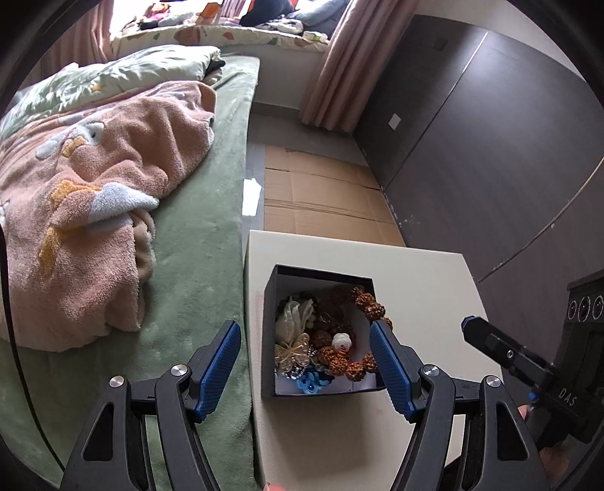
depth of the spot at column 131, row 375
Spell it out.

six inches

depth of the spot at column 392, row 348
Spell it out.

four inches

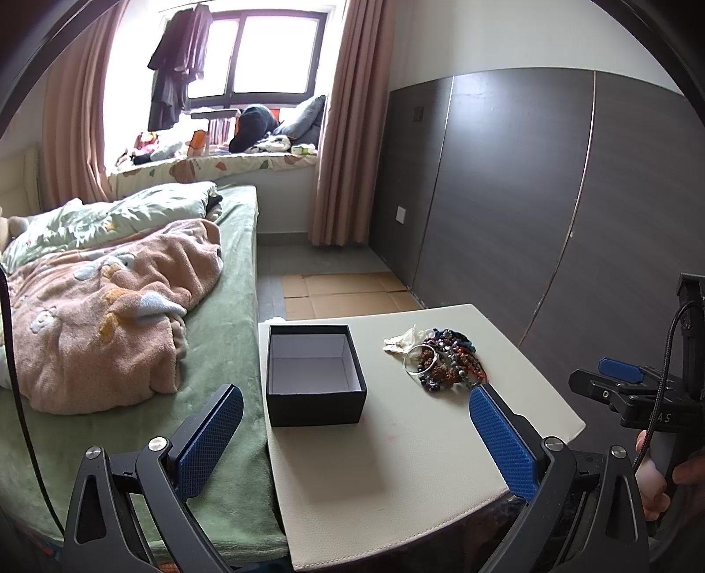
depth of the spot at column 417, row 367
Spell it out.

fifteen inches

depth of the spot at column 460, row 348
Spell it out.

fifteen inches

